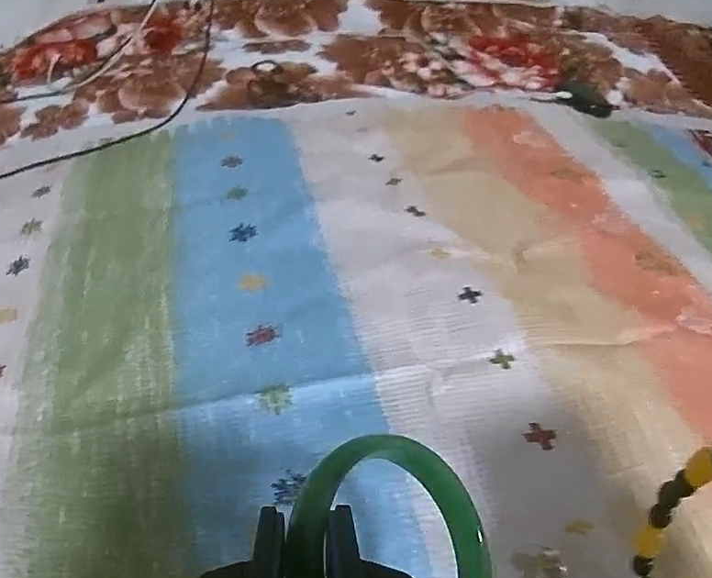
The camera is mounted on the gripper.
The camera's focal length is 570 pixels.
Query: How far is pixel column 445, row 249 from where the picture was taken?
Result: 430 mm
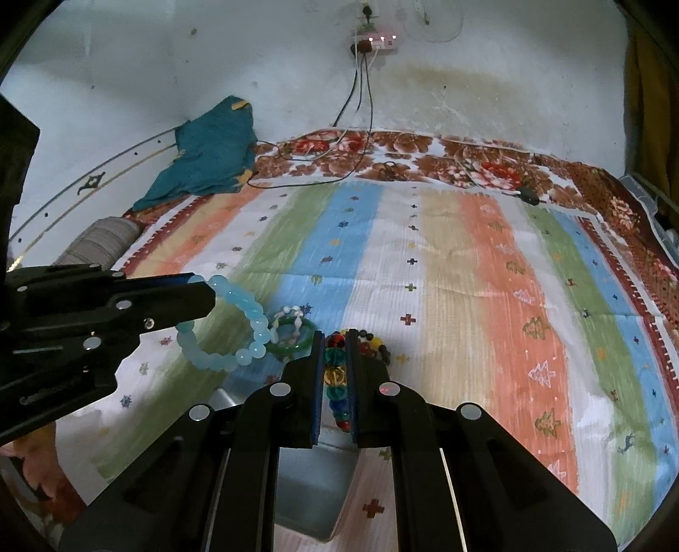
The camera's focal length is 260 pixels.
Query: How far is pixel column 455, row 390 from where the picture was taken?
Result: 243 mm
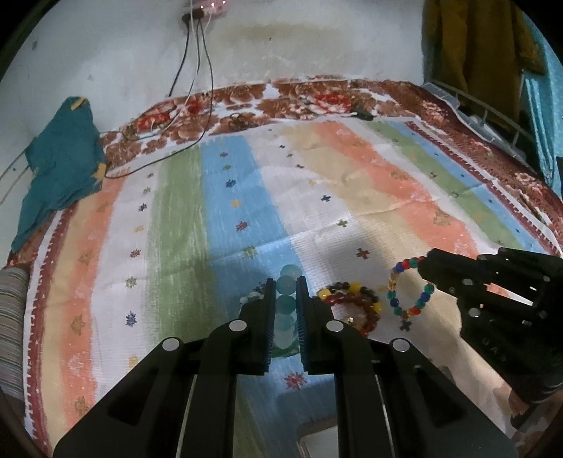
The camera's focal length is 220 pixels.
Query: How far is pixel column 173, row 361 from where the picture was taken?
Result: 53 mm
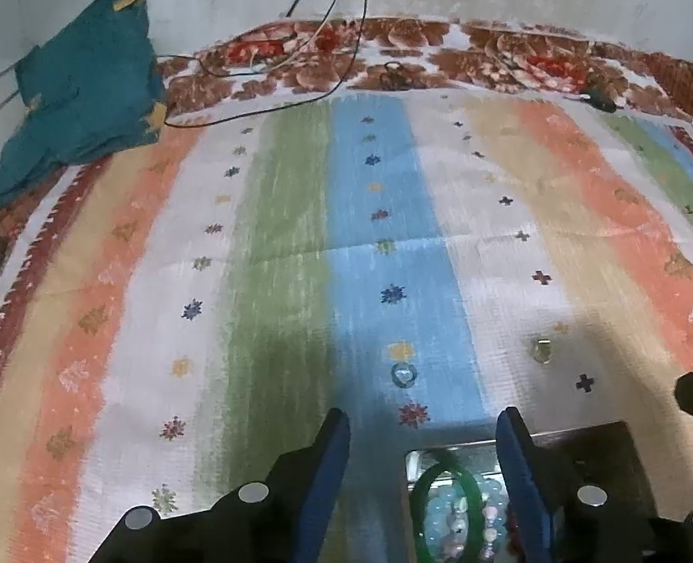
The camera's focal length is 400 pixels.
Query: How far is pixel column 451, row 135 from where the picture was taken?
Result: 545 mm
